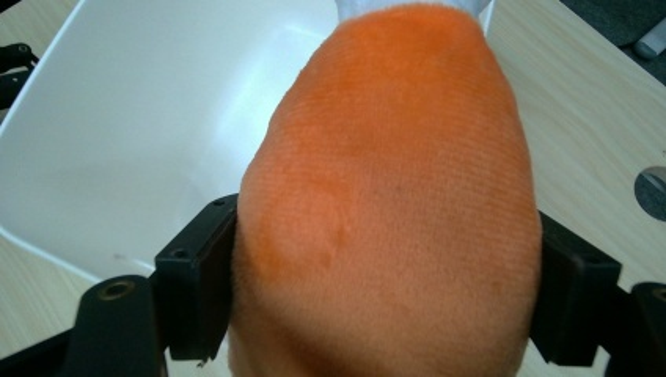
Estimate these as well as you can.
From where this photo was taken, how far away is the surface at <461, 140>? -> 0.068 meters.
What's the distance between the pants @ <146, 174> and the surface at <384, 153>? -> No pants in view.
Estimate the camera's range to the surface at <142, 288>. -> 0.064 meters.
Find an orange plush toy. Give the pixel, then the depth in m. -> <393, 204>, 0.067 meters
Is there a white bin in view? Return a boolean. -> True
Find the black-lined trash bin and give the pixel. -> Not in frame.
